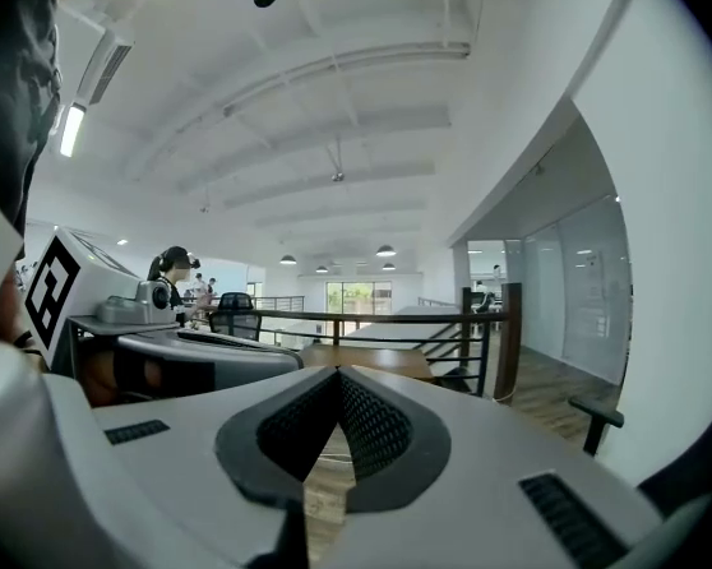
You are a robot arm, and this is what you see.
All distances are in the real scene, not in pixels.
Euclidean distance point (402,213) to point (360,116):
328.6 cm
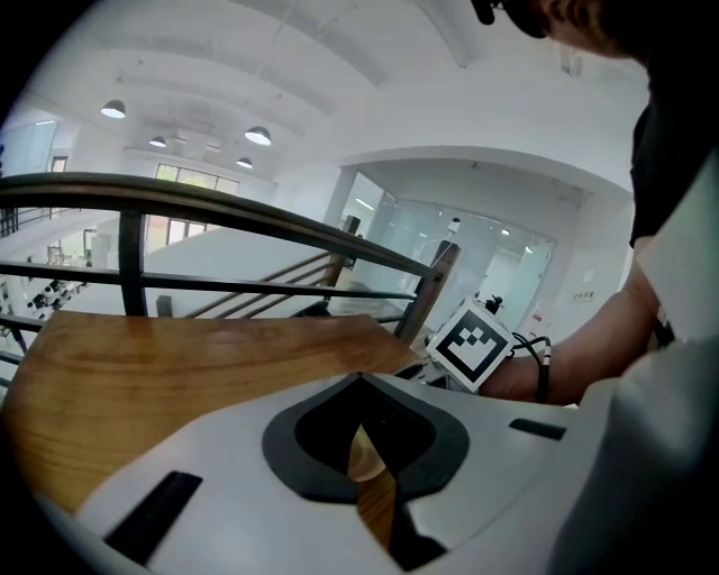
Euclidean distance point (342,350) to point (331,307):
207.9 cm
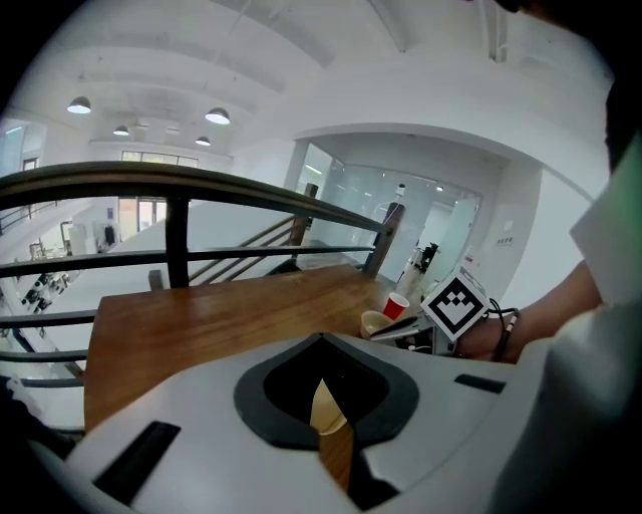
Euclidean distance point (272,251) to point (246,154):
511.9 cm
